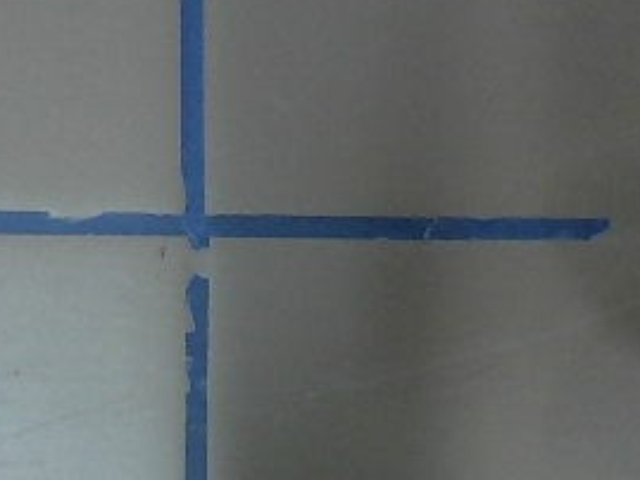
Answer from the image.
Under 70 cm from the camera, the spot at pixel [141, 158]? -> Yes
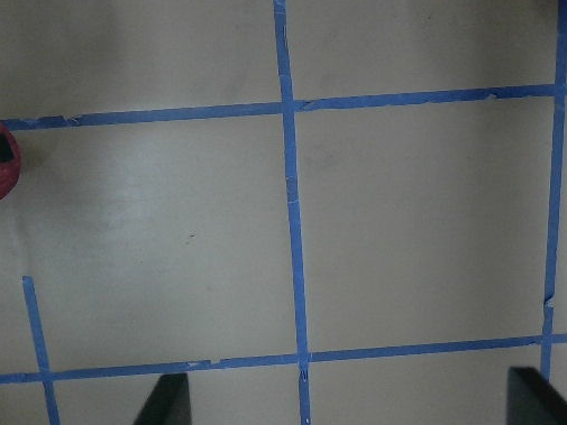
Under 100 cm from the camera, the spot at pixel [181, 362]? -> Yes
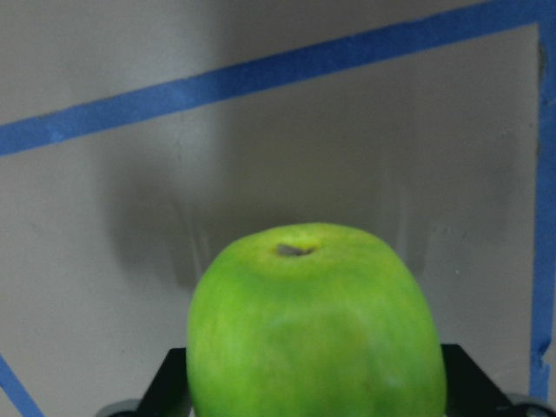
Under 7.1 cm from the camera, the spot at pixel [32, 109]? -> No
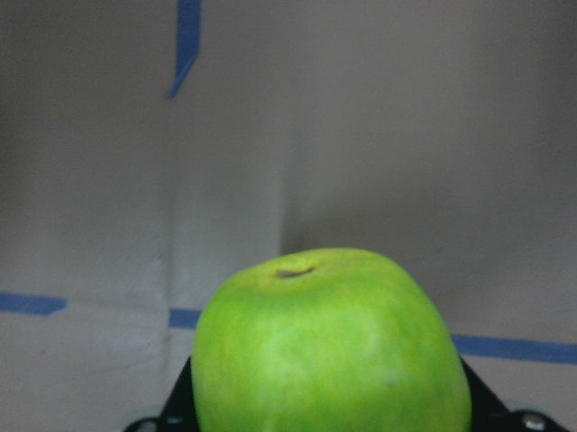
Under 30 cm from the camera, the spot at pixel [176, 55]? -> Yes
